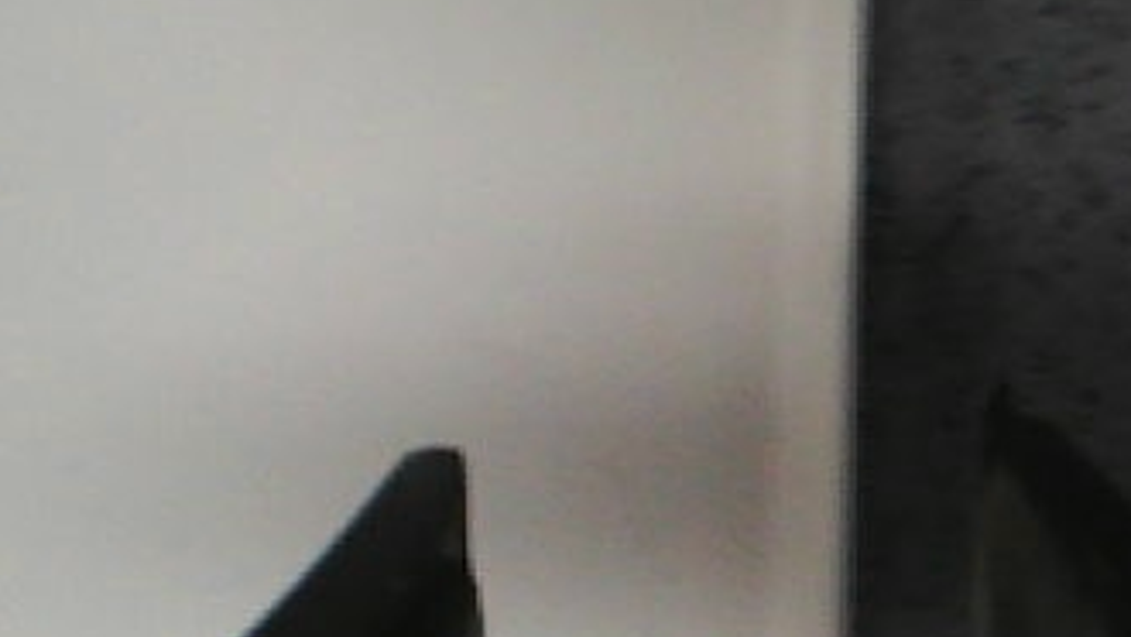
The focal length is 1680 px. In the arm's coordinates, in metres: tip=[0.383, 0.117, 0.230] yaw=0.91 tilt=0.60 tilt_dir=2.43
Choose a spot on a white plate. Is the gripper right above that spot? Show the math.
White plate: pixel (385, 77)
Where the gripper would land: (713, 535)
Offset right in the picture ~ -0.044 m
Offset up in the picture ~ 0.063 m
Picture right, in the arm's axes = (cos(yaw), sin(yaw)) = (cos(0.91), sin(0.91)) = (0.614, 0.790)
Picture up, in the arm's axes = (-sin(yaw), cos(yaw)) = (-0.790, 0.614)
Move = offset right * picture right + offset up * picture up = -0.044 * (0.614, 0.790) + 0.063 * (-0.790, 0.614) = (-0.077, 0.004) m
New position = tip + move = (0.383, 0.117) + (-0.077, 0.004) = (0.306, 0.121) m
Length of the move = sqrt((-0.077)**2 + 0.004**2) = 0.077 m
Lined up (within 0.02 m)? 0.077 >= 0.02, so no
